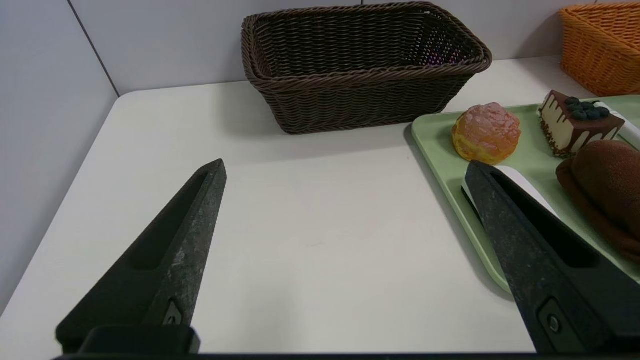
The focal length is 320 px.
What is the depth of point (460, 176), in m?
0.373
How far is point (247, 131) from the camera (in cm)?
44.3
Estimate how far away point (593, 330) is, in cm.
6.3
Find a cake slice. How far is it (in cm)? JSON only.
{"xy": [578, 123], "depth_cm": 36.8}
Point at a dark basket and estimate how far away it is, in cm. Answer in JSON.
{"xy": [307, 61], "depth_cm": 51.3}
